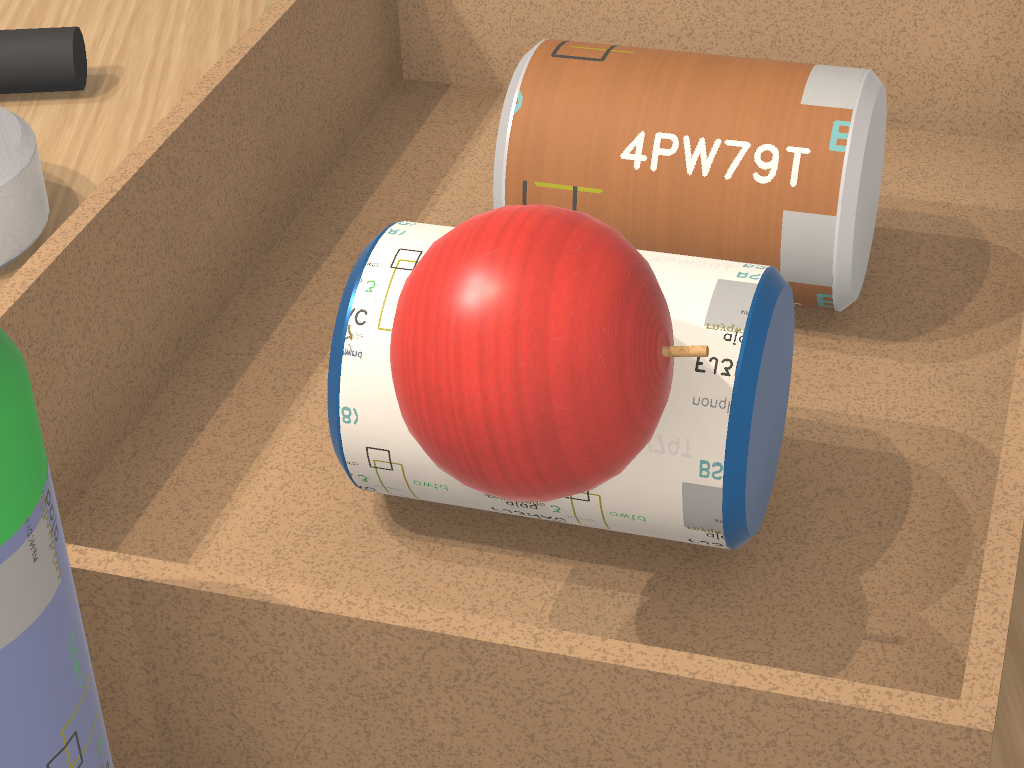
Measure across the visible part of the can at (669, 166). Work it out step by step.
Physical size ≈ 12.0 cm
Edges: (496, 145), (879, 193)
Apparent size = sqrt((879 - 496)^2 + (193 - 145)^2) = 386 px
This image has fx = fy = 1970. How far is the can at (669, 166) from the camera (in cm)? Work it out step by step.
Distance = focal length * physical size / apparent size = 1970 * 12.0 / 386 = 61.2 cm
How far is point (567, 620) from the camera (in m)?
0.502
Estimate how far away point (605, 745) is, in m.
0.397
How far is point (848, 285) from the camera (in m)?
0.587
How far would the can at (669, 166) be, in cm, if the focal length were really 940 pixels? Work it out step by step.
Distance = focal length * physical size / apparent size = 940 * 12.0 / 386 = 29.2 cm
